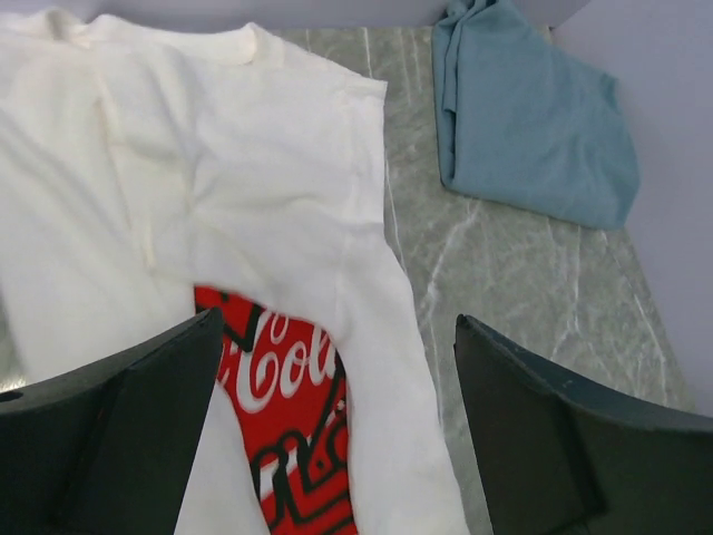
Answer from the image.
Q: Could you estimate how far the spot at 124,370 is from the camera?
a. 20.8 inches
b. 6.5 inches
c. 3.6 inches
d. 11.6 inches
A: c
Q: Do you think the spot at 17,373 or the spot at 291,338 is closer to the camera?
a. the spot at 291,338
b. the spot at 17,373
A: b
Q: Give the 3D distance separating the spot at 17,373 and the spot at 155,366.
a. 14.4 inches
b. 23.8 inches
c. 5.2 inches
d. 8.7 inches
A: d
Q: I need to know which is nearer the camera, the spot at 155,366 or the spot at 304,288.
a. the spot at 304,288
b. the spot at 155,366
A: b
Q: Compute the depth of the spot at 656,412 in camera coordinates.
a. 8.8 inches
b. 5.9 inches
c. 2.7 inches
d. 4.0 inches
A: c
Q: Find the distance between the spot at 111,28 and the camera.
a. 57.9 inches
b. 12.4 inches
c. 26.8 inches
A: b
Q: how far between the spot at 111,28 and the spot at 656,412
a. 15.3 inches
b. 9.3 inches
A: a
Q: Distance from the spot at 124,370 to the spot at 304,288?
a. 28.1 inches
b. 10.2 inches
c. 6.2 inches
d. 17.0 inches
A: b
